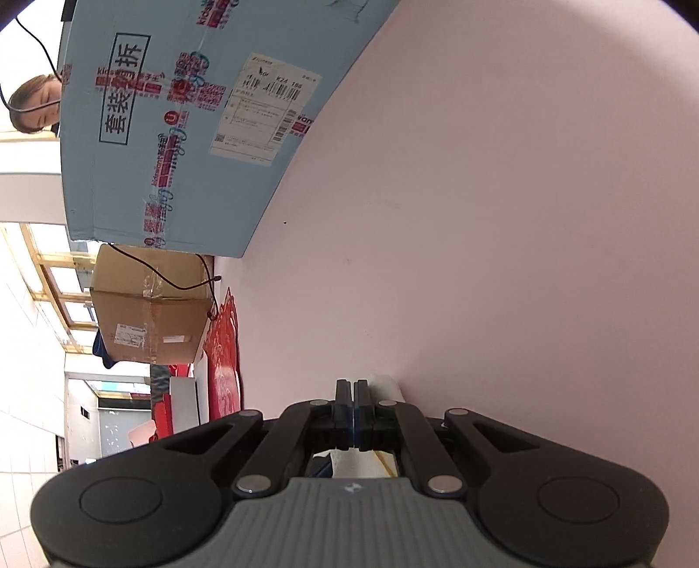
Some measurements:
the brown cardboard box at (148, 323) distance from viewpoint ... 661 millimeters
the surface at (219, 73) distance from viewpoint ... 224 millimeters
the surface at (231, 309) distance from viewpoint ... 501 millimeters
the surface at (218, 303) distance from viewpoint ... 608 millimeters
